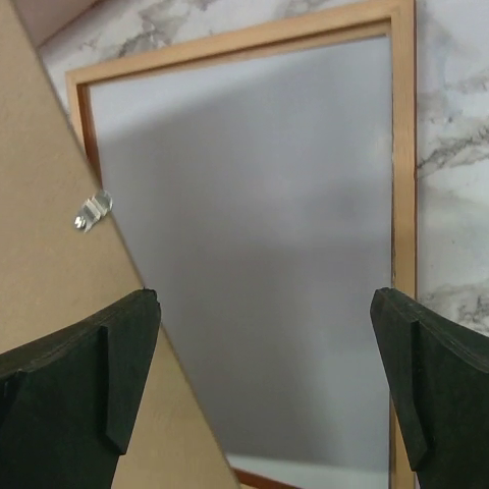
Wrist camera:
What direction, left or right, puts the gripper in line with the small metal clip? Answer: Left, judging by the image.
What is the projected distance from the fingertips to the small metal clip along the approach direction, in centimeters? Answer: Close to 2.9 centimetres.
